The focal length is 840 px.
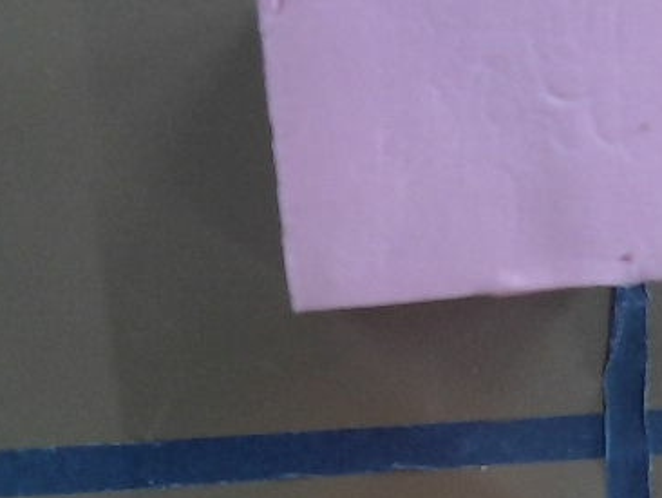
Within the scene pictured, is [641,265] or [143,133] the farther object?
[143,133]

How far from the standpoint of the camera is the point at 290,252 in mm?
114

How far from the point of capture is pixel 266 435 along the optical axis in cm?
17.3

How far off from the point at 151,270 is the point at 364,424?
2.11 inches

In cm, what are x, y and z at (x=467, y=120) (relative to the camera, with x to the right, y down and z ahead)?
(1.8, -1.7, 11.3)

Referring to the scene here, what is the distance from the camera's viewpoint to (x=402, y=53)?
0.113 meters

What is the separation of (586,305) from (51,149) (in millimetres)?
113

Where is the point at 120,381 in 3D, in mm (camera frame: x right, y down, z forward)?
(-43, 27, 173)

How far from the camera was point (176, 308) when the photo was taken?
173 mm

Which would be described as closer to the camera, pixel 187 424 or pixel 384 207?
pixel 384 207

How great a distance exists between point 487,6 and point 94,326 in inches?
4.04

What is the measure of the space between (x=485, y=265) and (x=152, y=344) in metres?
0.084

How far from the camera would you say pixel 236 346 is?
0.173m

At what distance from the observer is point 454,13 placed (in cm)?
11.3

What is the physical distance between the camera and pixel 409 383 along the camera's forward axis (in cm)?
17.3

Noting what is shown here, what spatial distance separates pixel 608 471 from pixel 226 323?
86mm

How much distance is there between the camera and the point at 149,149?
173 mm

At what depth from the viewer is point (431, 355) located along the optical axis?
17.3 cm

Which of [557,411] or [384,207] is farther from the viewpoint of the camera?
[557,411]

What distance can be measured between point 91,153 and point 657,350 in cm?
12.3

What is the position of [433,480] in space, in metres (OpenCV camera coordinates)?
(0.021, 0.049, 0.173)
